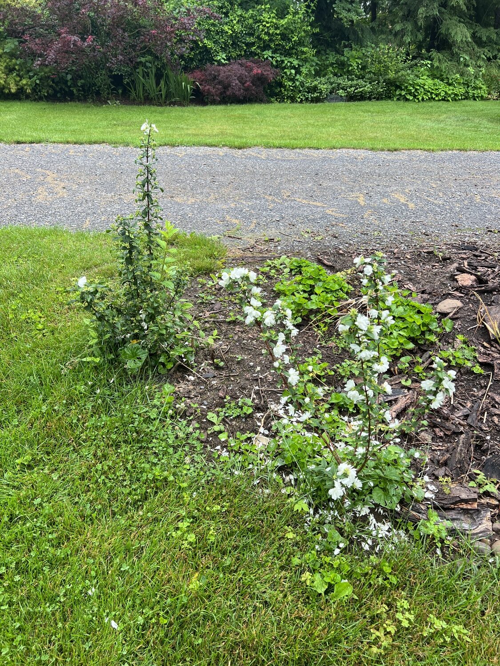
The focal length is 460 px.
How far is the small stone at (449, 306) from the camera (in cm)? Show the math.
Edges: (437, 312), (460, 300)
Real size ≈ 15.8 cm
Size in the image = √((460 - 437)² + (312 - 300)²) = 26 px
Distance from the camera = focal length · real size / size in the image = 460 · 15.8 / 26 = 279.5 cm
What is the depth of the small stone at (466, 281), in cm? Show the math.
Edges: (456, 280), (477, 279)
Real size ≈ 14.1 cm
Size in the image = √((477 - 456)² + (280 - 279)²) = 21 px
Distance from the camera = focal length · real size / size in the image = 460 · 14.1 / 21 = 308.9 cm
